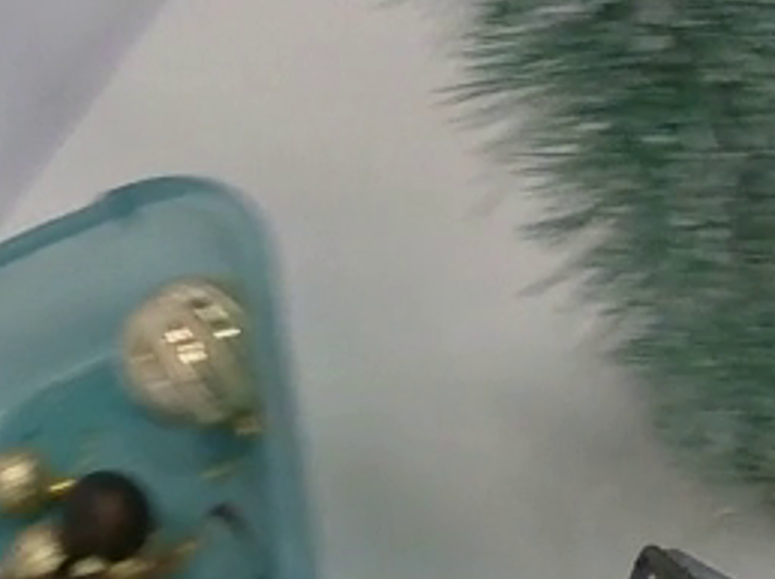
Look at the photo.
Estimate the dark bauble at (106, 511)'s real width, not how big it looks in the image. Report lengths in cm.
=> Approximately 4.1 cm.
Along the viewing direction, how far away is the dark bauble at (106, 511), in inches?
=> Approximately 21.7 in.
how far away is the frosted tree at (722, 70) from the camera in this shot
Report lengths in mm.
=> Approximately 253 mm.
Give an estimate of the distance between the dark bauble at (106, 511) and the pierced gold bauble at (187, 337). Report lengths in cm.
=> Approximately 9.0 cm.
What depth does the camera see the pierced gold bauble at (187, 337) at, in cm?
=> Approximately 53.9 cm.
